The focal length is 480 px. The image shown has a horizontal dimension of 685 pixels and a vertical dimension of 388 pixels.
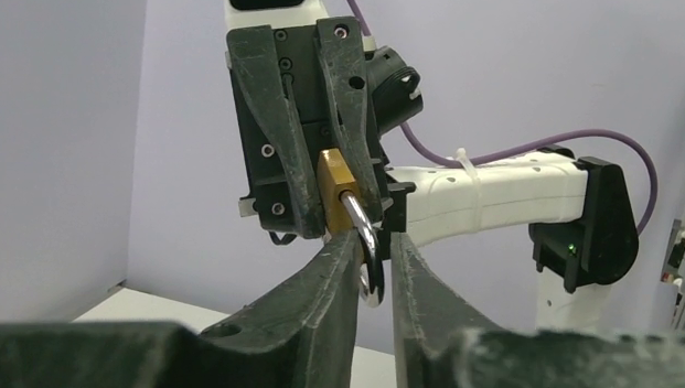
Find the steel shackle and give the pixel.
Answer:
(365,240)

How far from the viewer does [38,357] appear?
0.116ft

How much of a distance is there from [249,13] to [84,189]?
69.6 cm

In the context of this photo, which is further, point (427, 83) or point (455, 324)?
point (427, 83)

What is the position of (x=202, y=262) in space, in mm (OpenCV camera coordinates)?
(-271, 134, 972)

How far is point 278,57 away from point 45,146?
24.88 inches

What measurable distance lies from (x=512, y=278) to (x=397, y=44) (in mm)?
460

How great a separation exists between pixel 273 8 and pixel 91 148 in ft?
2.228

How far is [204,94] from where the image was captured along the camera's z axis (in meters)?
0.889

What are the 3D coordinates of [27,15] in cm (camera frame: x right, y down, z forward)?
(-40.9, -23.3, 66.1)

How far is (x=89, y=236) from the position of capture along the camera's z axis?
0.889 meters

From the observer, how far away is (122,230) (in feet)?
3.211

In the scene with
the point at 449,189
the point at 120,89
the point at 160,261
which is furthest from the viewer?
the point at 160,261

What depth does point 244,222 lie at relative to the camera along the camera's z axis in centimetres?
92.9

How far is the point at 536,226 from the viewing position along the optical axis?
481 mm

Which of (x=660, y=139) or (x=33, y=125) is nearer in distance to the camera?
(x=33, y=125)

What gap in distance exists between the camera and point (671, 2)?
2.349 ft

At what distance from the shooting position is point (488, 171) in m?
0.391
